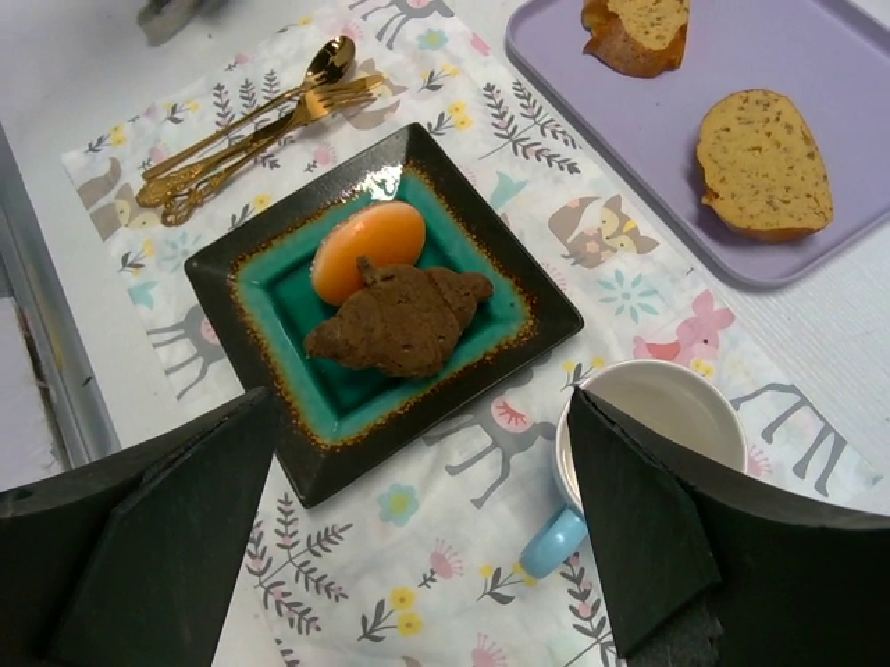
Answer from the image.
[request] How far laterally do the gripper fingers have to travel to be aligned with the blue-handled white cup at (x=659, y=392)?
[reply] Right: 0.107 m.
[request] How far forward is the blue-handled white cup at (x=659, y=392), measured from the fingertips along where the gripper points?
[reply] 0.063 m.
